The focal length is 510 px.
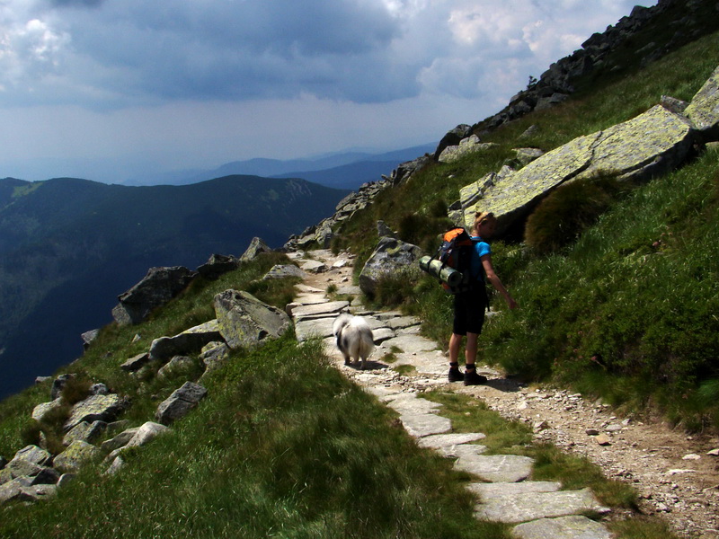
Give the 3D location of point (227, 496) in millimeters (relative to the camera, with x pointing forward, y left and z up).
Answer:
(4724, 1225, -2111)

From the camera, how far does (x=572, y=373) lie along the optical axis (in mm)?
6976

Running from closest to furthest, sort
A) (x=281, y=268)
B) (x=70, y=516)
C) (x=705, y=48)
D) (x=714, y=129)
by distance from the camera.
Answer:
1. (x=70, y=516)
2. (x=714, y=129)
3. (x=281, y=268)
4. (x=705, y=48)

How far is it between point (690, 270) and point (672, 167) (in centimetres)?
543

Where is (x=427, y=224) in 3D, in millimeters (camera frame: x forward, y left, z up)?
(16465, -2199, 1471)

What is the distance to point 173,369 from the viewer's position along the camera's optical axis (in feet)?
44.5

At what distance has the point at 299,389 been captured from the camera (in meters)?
7.58

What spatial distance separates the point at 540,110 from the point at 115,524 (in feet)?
123

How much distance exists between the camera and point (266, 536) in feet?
13.1

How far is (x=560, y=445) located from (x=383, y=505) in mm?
2363

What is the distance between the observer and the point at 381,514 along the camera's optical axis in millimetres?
3937

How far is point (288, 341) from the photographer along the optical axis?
11651mm

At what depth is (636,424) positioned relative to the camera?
18.2 ft

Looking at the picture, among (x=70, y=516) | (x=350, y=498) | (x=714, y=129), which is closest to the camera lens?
(x=350, y=498)

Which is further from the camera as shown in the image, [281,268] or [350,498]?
[281,268]

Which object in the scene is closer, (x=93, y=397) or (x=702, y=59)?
(x=93, y=397)

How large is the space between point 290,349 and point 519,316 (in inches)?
183

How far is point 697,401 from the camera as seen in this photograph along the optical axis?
5.10 meters

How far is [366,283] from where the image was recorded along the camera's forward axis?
14.4 meters

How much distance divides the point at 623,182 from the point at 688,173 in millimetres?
1394

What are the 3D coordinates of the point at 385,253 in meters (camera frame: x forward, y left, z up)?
(14.47, -0.73, 0.45)

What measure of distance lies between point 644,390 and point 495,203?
25.1 ft

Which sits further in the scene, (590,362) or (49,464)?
(49,464)
